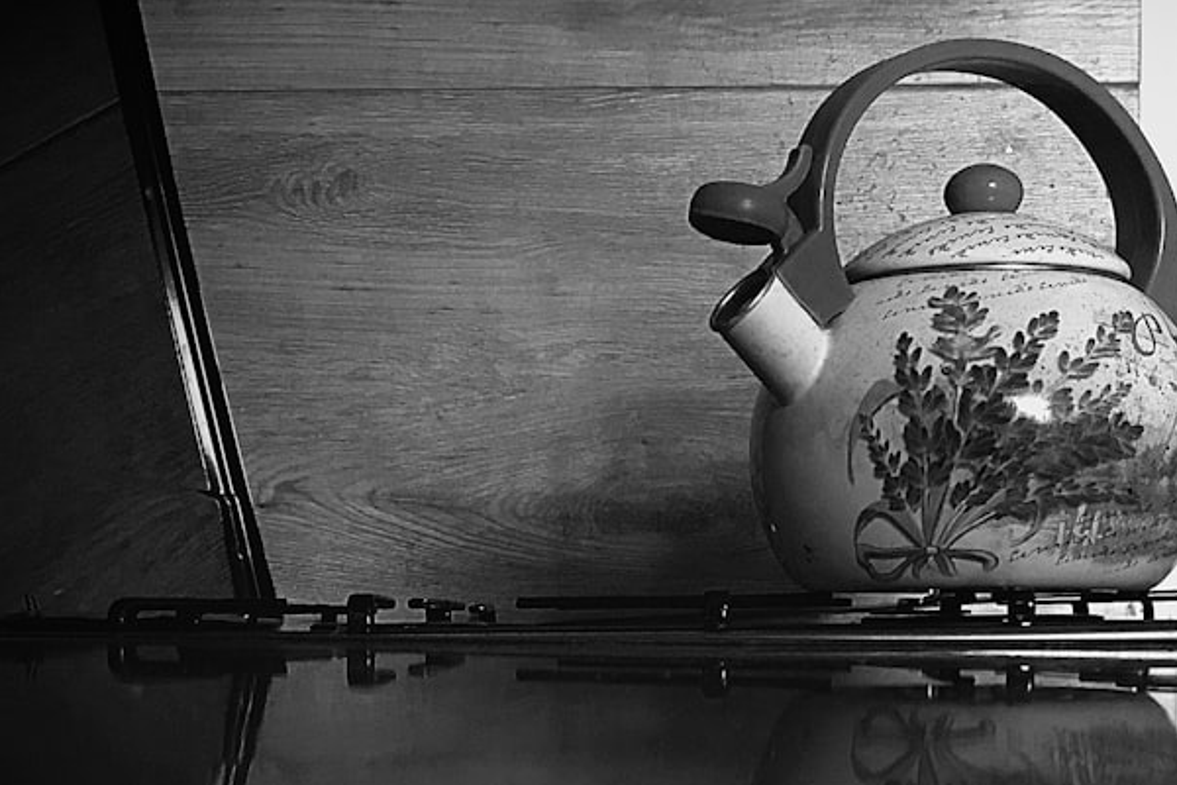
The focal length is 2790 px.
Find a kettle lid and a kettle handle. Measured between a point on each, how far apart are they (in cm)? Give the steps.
Kettle lid: pixel (983, 236), depth ≈ 115.9 cm
Kettle handle: pixel (1005, 63), depth ≈ 123.5 cm
Offset in the image plane ≈ 8.9 cm
Depth offset = 123.5 − 115.9 = 7.6 cm
Straight-line distance = √(offset in the image plane² + depth offset²) = √(8.9² + 7.6²) = 11.7 cm
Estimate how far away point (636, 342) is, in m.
1.442
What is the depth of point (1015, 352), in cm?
112.9
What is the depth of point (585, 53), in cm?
143.2
